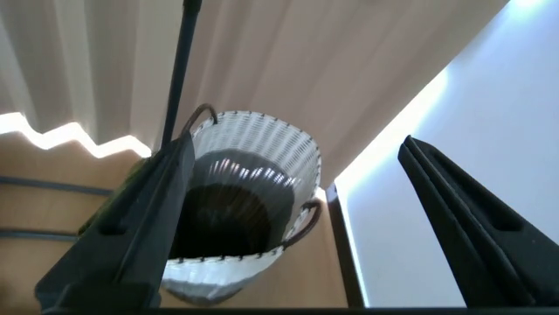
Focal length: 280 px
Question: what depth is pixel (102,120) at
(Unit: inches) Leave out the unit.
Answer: 37.9

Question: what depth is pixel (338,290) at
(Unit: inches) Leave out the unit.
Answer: 43.9

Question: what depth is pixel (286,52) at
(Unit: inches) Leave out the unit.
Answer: 33.2

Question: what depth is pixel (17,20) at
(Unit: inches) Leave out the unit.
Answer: 27.4

